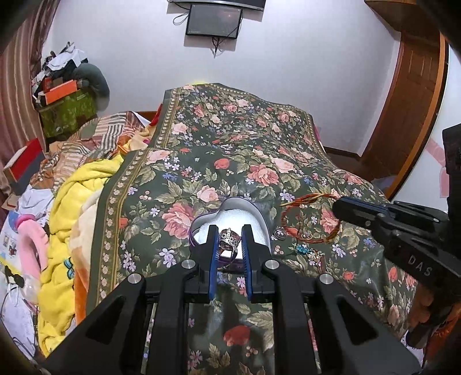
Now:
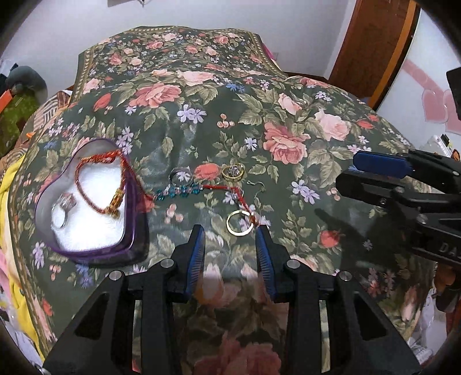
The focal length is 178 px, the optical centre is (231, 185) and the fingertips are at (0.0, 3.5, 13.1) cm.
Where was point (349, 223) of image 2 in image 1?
[360, 269]
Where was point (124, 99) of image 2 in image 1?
[242, 170]
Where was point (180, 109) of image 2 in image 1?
[281, 191]
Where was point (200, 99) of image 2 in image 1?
[291, 187]
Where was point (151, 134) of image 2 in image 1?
[263, 202]
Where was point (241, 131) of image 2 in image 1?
[310, 211]
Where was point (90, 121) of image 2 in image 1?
[213, 175]
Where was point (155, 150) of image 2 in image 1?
[267, 213]
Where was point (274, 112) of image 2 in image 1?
[327, 201]
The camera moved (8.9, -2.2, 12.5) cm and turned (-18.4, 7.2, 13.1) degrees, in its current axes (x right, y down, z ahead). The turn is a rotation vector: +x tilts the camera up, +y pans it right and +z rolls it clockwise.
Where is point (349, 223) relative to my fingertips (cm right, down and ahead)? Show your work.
In image 1: (360, 269)
Lens distortion: too large to triangulate
Estimated depth ≈ 12.9 cm
Right of the camera ≈ 10.5 cm
Down from the camera ≈ 3.3 cm
Offset = (right, down, depth) − fingertips = (10.5, 3.3, 12.9) − (0.0, 3.5, 13.1) = (10.5, -0.2, -0.2) cm
Would the fingertips close on that exact spot? no
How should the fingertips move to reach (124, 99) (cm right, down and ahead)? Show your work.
In image 1: (242, 170)
Lens distortion: too large to triangulate
Estimated depth ≈ 16.3 cm
Right of the camera ≈ -12.6 cm
Down from the camera ≈ -10.2 cm
Offset = (right, down, depth) − fingertips = (-12.6, -10.2, 16.3) − (0.0, 3.5, 13.1) = (-12.6, -13.7, 3.2) cm
Would the fingertips close on that exact spot? no
